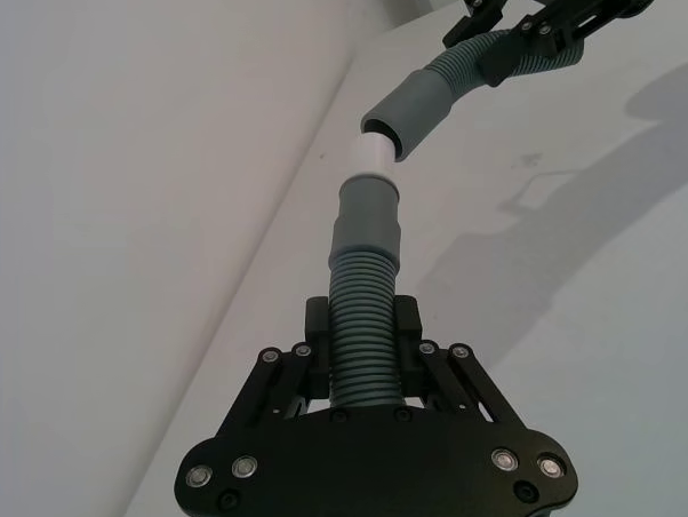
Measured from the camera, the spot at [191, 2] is 473 millimeters away.
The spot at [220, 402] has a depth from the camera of 332 millimeters.
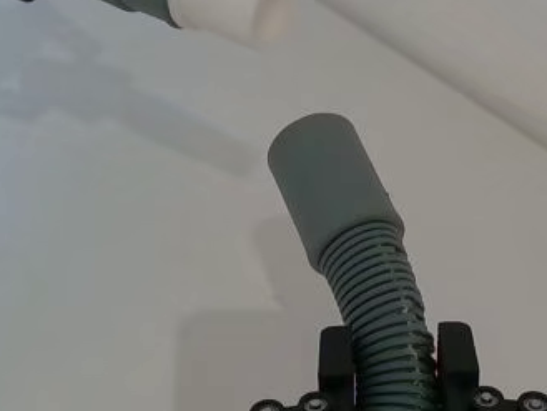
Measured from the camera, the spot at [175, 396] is 279 millimeters away.
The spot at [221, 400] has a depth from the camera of 279 millimeters.
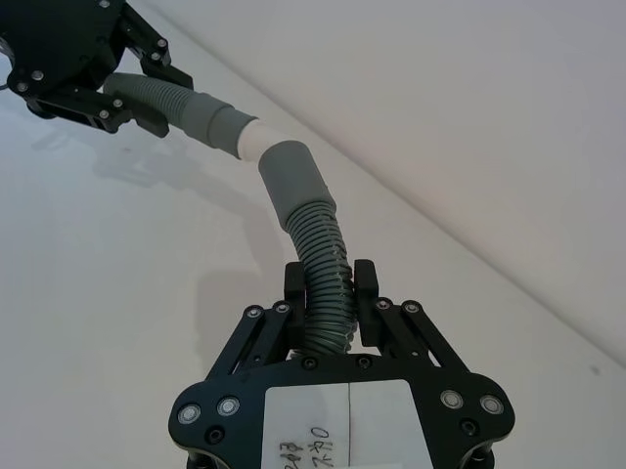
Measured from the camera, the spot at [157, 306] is 285 millimeters away.
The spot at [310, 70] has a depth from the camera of 453 millimeters.
